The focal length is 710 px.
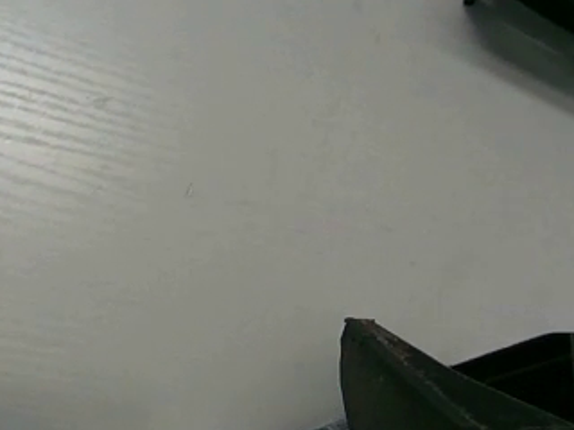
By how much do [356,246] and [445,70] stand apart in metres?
0.10

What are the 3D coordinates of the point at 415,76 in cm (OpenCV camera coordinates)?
(5.9, -6.6, 35.4)

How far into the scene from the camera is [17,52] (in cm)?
23.8

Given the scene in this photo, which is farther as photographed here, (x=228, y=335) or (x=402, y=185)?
(x=402, y=185)

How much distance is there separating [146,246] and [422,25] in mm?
180

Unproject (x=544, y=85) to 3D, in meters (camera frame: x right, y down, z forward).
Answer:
(0.137, -0.070, 0.412)

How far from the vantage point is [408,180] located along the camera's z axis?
349 mm

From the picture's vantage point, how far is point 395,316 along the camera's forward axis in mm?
342

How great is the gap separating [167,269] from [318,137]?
0.306 ft

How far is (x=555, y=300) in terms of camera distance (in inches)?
16.25

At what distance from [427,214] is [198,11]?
149 mm

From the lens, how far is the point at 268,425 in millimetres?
297

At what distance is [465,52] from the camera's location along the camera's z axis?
37.5 centimetres

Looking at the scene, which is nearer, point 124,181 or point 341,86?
point 124,181

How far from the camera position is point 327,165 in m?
0.32

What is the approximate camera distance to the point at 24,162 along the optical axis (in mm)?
238

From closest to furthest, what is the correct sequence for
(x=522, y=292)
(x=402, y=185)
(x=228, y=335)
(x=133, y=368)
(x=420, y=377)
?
(x=420, y=377), (x=133, y=368), (x=228, y=335), (x=402, y=185), (x=522, y=292)

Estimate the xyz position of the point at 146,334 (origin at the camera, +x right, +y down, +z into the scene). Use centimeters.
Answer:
(-5.4, 4.6, 26.4)

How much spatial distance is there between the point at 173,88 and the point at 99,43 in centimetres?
3.4

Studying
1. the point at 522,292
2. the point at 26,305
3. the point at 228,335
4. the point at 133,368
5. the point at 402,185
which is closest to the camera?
the point at 26,305

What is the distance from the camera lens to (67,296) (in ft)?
0.81

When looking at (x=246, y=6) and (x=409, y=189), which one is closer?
(x=246, y=6)

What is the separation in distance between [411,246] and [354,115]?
6.9cm
